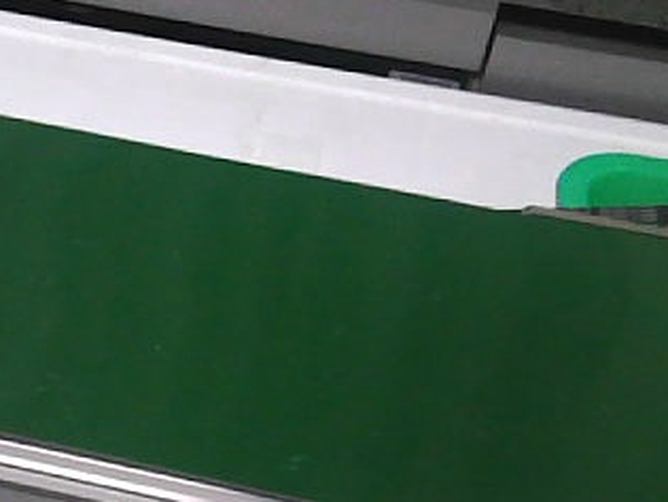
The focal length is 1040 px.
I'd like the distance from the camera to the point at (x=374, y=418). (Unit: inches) 12.6 in
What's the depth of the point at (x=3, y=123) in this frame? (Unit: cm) 39.9 cm
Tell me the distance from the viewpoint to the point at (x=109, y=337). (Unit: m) 0.328 m
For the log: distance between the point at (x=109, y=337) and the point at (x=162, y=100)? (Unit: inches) 9.4 in
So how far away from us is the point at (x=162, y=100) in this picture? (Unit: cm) 54.1 cm
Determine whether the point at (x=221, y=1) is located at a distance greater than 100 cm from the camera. no
